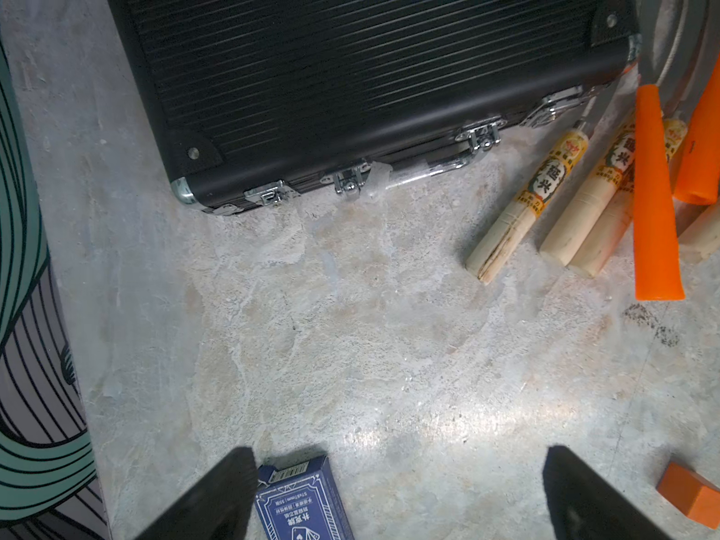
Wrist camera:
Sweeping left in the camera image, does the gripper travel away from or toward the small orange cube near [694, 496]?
Away from.
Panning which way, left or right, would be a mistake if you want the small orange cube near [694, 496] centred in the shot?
Left.
